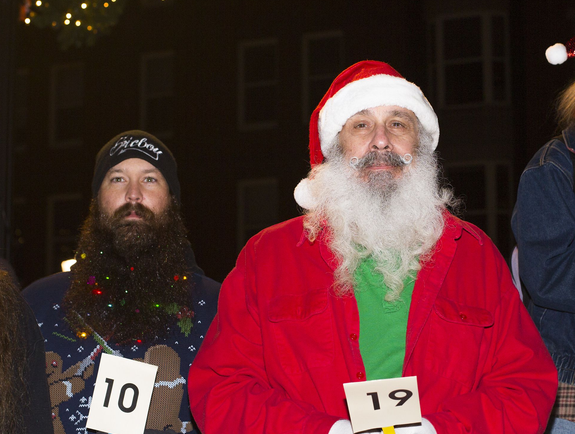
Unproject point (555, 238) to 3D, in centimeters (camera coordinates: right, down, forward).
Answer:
(99, 8, 319)

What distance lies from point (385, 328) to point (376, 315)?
0.05 m

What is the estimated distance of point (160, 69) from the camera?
1983 centimetres

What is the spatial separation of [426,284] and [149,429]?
120 cm

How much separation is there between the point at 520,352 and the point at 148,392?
1.29 m

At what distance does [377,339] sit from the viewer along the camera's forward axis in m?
2.67

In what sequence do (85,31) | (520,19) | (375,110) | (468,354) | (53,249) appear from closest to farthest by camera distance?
(468,354) → (375,110) → (85,31) → (520,19) → (53,249)

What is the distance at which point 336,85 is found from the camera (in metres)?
3.28

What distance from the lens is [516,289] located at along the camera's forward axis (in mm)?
2788

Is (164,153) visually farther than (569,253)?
Yes

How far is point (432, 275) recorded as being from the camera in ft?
8.88

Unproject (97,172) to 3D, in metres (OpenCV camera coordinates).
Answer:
(-0.91, -0.21, 4.16)

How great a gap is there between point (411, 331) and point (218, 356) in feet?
1.95

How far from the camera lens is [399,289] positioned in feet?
8.98

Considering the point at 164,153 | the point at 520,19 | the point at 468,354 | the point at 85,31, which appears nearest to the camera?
the point at 468,354

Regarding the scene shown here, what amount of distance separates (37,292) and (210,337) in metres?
1.17

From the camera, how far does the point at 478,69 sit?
17510 millimetres

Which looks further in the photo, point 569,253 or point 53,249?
point 53,249

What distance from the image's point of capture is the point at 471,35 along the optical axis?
17.6 metres

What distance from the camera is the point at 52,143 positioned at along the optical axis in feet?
68.0

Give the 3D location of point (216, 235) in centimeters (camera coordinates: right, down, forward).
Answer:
(-152, 40, 1861)

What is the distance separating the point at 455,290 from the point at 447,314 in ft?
0.38
